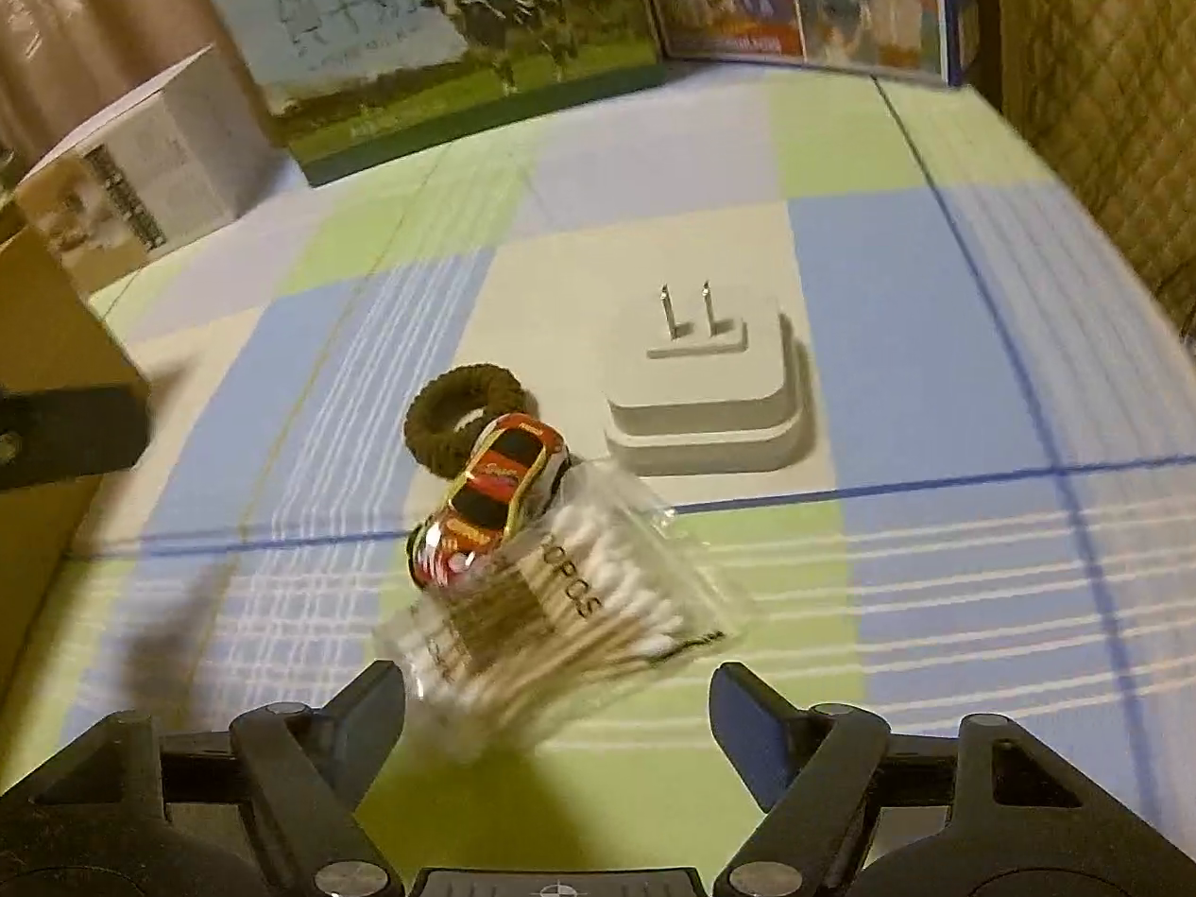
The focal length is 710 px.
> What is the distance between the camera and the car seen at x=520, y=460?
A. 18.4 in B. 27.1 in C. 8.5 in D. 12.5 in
C
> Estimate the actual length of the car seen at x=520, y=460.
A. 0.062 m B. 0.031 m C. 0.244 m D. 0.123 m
A
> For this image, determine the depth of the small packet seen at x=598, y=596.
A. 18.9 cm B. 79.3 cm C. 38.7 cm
A
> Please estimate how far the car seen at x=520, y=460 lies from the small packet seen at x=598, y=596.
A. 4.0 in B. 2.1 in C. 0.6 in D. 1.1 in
B
